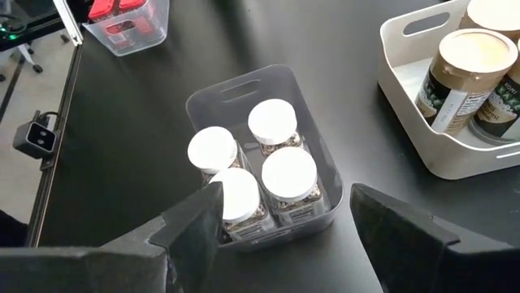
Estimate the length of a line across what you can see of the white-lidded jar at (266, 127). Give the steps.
Real size ≈ 4.1 cm
Edges: (251, 132), (295, 120)
Size in pixels = √((295 - 251)² + (132 - 120)²) = 46 px
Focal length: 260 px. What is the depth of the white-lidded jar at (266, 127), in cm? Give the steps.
Distance from the camera = focal length · real size / size in pixels = 260 · 4.1 / 46 = 23.2 cm
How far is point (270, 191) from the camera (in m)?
0.21
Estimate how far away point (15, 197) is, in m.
1.73
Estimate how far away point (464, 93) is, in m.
0.24
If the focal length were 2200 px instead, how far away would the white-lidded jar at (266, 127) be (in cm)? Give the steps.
Distance from the camera = focal length · real size / size in pixels = 2200 · 4.1 / 46 = 196.1 cm
